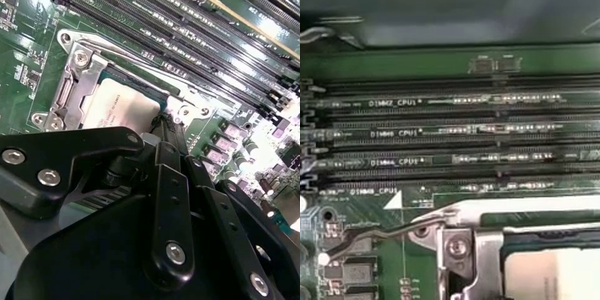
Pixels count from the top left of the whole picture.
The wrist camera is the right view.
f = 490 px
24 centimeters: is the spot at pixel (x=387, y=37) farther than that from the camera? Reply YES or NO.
NO

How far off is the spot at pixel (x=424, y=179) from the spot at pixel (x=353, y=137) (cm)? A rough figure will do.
~3 centimeters

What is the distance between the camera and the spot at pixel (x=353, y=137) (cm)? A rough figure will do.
~17 centimeters

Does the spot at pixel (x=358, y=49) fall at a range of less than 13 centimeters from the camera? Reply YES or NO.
NO

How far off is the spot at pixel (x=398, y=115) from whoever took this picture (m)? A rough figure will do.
~0.17 meters

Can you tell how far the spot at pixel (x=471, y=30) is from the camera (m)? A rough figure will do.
~0.15 meters

